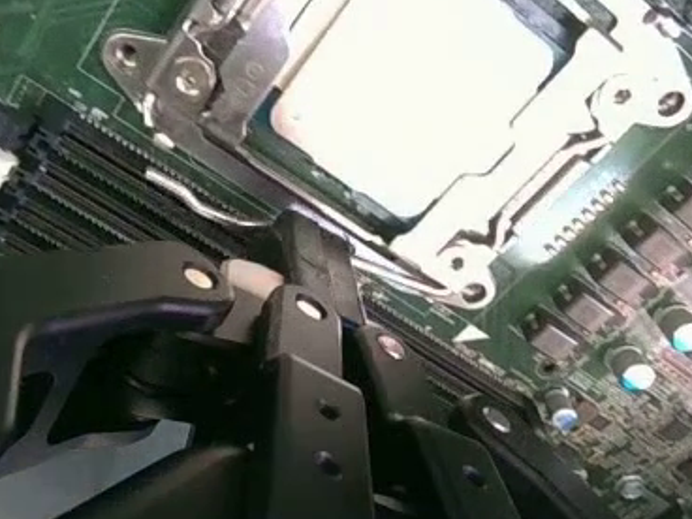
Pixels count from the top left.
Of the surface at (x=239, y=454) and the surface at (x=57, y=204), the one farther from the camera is the surface at (x=57, y=204).
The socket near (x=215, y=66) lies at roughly 14 cm from the camera.
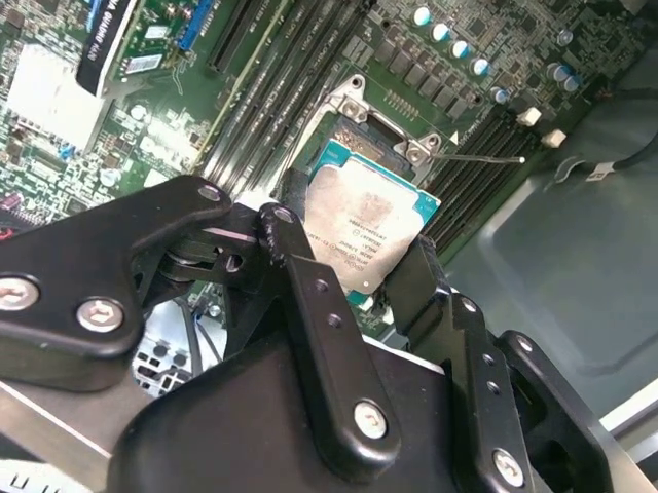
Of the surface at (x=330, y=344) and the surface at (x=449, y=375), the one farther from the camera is the surface at (x=449, y=375).
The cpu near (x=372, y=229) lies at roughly 14 cm from the camera.
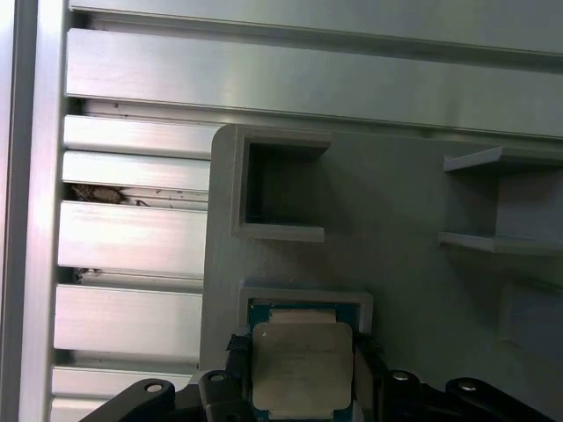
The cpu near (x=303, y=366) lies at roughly 14 cm from the camera.
